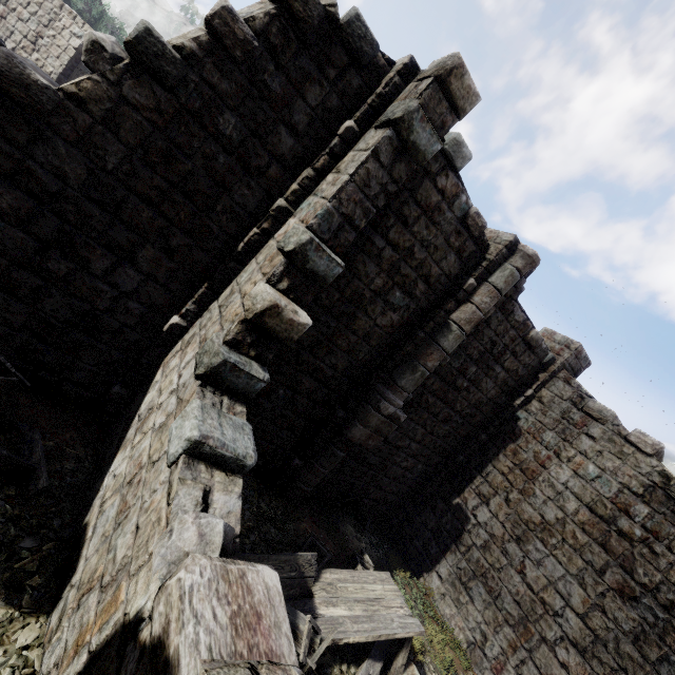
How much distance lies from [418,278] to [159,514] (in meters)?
6.36

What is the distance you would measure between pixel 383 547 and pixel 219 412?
8.50 meters

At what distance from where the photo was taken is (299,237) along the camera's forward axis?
464 centimetres

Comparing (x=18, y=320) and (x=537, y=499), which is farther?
(x=537, y=499)

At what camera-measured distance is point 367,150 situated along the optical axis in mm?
4984

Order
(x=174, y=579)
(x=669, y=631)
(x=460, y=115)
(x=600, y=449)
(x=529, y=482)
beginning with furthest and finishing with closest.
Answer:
1. (x=529, y=482)
2. (x=600, y=449)
3. (x=669, y=631)
4. (x=460, y=115)
5. (x=174, y=579)

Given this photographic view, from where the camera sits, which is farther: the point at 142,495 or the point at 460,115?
the point at 460,115

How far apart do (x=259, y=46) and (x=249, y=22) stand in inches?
10.9

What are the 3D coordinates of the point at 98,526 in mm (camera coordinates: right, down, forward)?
(-2700, 2140, 3814)

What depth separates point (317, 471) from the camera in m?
8.34

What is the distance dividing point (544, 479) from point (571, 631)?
3185 millimetres

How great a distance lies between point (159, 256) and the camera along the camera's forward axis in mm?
5535

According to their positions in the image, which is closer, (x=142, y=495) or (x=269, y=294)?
(x=142, y=495)

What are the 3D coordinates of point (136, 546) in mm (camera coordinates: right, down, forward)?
(-1793, 1868, 3012)

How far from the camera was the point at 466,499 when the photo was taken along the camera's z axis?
33.5 feet

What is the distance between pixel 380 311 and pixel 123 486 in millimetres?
5531

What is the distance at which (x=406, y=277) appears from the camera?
745cm

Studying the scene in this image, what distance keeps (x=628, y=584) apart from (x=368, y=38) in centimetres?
1157

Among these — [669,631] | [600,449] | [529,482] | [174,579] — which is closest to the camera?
[174,579]

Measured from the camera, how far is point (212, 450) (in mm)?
3506

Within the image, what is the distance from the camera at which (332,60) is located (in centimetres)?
521

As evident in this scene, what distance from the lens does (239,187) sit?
5.51 metres

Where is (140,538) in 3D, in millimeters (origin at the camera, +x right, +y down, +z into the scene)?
(-1775, 1813, 3045)
